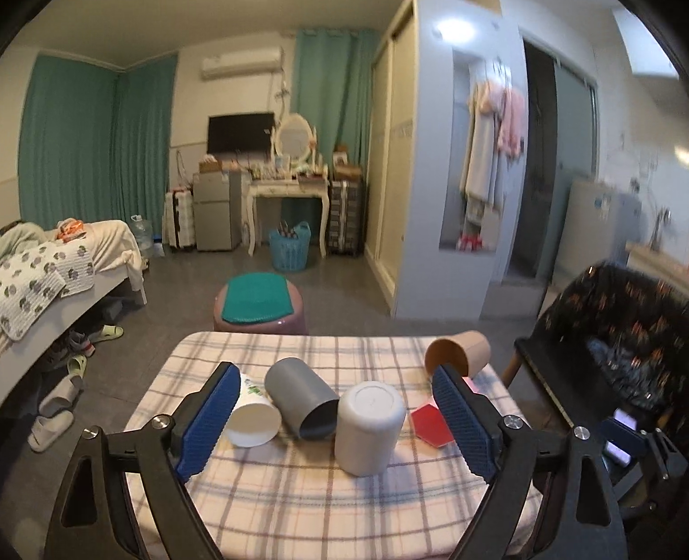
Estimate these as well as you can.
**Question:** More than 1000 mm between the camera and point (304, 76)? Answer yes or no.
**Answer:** Yes

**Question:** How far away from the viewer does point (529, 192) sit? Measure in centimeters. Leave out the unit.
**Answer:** 195.6

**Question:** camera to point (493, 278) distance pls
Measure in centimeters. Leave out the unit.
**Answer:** 156.2

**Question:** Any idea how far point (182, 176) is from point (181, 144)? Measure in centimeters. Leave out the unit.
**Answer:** 38.4

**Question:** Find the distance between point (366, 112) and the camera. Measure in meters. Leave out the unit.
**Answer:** 2.417

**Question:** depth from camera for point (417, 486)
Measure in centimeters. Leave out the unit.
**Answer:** 23.7

